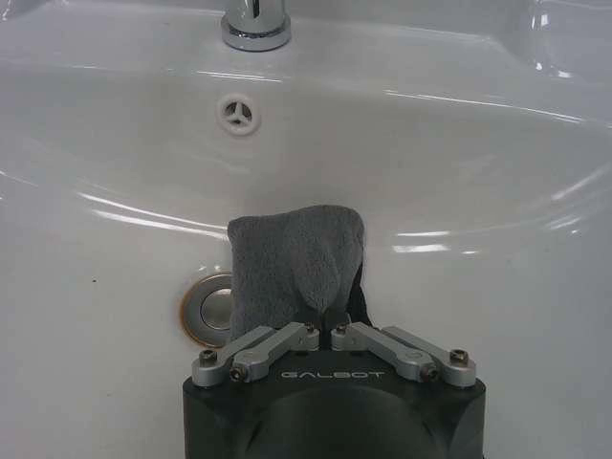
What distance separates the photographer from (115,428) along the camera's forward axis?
0.687 ft

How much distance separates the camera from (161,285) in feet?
0.881

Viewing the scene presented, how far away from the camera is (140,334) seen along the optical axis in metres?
0.246

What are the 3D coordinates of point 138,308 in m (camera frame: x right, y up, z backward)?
(-0.113, -0.053, -0.257)

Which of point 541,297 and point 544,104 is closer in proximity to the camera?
point 544,104

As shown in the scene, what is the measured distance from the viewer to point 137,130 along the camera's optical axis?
10.07 inches

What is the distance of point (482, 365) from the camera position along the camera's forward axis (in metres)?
0.232

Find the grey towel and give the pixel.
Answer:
(292,263)

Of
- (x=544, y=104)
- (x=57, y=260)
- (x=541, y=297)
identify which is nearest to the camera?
(x=544, y=104)

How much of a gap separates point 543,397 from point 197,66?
29.9 cm

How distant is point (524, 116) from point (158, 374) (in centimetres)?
27.6

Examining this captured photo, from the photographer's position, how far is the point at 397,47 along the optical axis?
26.5cm

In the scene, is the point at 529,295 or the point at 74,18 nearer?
the point at 529,295

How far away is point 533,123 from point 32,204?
1.139 feet

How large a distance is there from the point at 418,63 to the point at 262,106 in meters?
0.111

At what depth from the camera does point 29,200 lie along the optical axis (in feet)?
0.894

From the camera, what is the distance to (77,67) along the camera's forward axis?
0.241m

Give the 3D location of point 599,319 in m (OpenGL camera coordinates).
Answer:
(0.196, -0.057, -0.241)
